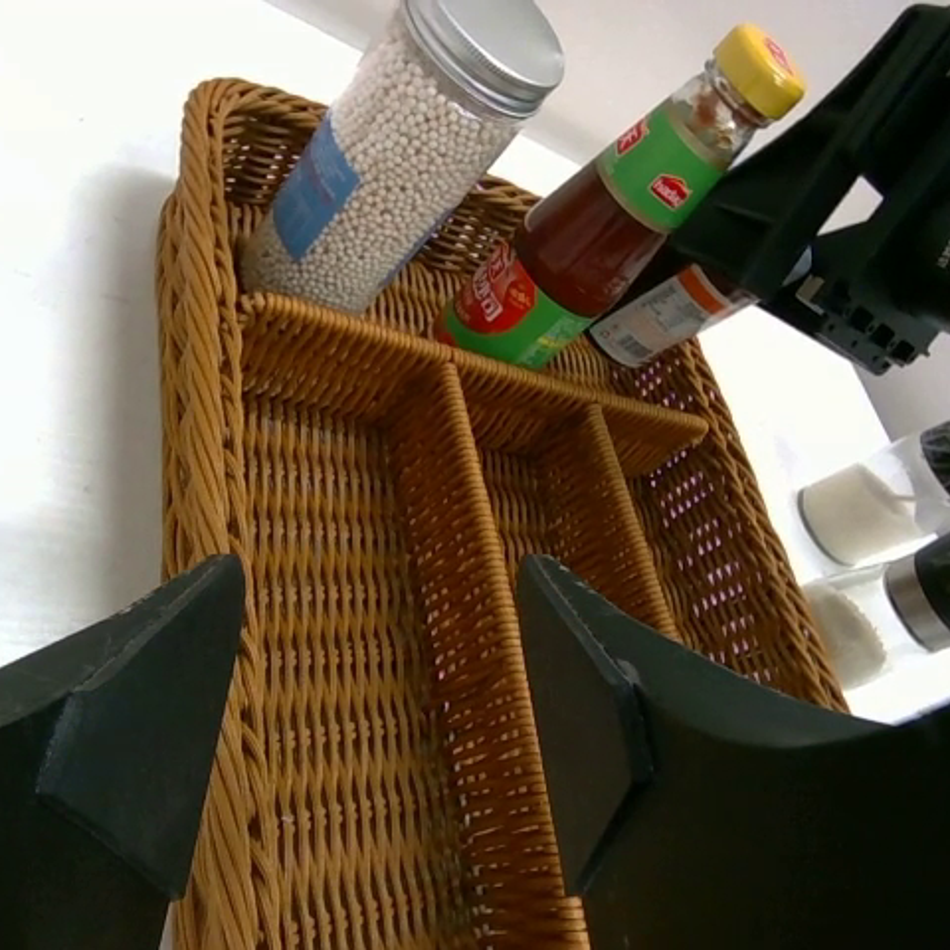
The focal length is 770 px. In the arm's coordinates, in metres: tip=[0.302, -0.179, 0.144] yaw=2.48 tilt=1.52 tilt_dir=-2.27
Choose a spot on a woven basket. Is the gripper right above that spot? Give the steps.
Woven basket: at (382, 470)
Going straight down, the gripper lands at: (160, 743)
Error right in the picture ≈ 0.071 m
Error up in the picture ≈ 0.126 m
Picture right, in the arm's axes = (cos(yaw), sin(yaw)) = (cos(2.48), sin(2.48)) = (-0.789, 0.614)
Picture up, in the arm's axes = (-sin(yaw), cos(yaw)) = (-0.614, -0.789)
Move = error right × picture right + error up × picture up = 0.071 × (-0.789, 0.614) + 0.126 × (-0.614, -0.789) = (-0.133, -0.056) m
Goal = tip + move = (0.302, -0.179) + (-0.133, -0.056) = (0.169, -0.235) m
Length of the move = √((-0.133)² + (-0.056)²) = 0.144 m
Lined up (within 0.02 m)? 0.144 ≥ 0.02, so no
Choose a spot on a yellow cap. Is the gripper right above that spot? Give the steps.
Yellow cap: at (760, 70)
Going straight down, the gripper lands at: (160, 743)
Error right in the picture ≈ 0.098 m
Error up in the picture ≈ 0.183 m
Picture right, in the arm's axes = (cos(yaw), sin(yaw)) = (cos(2.48), sin(2.48)) = (-0.789, 0.614)
Picture up, in the arm's axes = (-sin(yaw), cos(yaw)) = (-0.614, -0.789)
Move = error right × picture right + error up × picture up = 0.098 × (-0.789, 0.614) + 0.183 × (-0.614, -0.789) = (-0.190, -0.084) m
Goal = tip + move = (0.302, -0.179) + (-0.190, -0.084) = (0.112, -0.263) m
Length of the move = √((-0.190)² + (-0.084)²) = 0.208 m
Lined up (within 0.02 m)? 0.208 ≥ 0.02, so no
